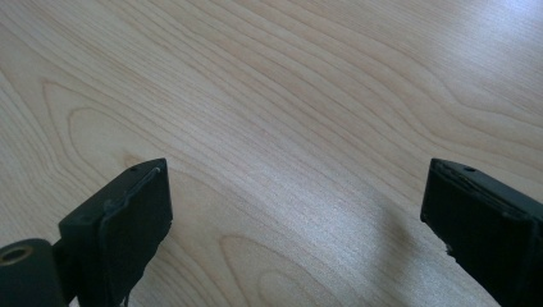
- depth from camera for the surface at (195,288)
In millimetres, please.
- Depth: 100 mm.
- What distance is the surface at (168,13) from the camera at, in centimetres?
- About 17.0 cm from the camera.
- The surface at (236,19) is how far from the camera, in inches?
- 6.5 in from the camera.
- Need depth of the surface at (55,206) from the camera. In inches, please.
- 4.5 in from the camera.
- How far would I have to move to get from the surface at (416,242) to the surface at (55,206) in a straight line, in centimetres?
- Just about 14.6 cm.
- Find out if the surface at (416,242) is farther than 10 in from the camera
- No
